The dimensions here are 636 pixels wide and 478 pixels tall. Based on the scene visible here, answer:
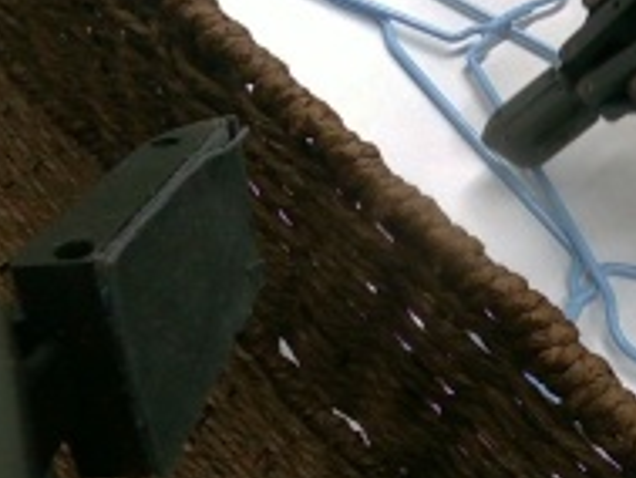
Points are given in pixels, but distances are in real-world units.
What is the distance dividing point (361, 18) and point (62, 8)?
0.506ft

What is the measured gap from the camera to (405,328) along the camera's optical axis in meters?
0.159

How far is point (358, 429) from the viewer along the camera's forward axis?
22.3cm

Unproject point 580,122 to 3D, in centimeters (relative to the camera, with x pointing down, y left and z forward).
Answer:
(-4.3, -9.7, 26.0)

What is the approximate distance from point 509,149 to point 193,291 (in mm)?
205

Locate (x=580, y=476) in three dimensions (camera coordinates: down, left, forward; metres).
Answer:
(0.046, -0.051, 0.135)

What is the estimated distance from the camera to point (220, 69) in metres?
0.159

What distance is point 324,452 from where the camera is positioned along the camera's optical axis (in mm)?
225

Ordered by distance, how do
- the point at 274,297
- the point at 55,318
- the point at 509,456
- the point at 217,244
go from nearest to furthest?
the point at 55,318 → the point at 217,244 → the point at 509,456 → the point at 274,297

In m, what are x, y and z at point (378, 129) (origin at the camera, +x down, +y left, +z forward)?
(-0.044, -0.025, 0.299)

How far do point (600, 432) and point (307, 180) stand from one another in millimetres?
77

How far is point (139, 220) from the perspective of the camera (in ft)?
0.271

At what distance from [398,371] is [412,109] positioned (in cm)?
16.0

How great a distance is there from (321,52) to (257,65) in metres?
0.175

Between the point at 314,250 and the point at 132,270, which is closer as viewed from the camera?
the point at 132,270

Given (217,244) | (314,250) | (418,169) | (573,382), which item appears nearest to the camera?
(217,244)

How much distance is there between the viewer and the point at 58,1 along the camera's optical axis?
21.1 centimetres

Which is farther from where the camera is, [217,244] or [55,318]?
[217,244]

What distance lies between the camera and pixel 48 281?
77 mm

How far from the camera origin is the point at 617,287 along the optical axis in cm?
27.1

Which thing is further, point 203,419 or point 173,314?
point 203,419

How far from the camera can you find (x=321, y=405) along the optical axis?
22.7cm

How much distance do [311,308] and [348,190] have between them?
0.056 meters
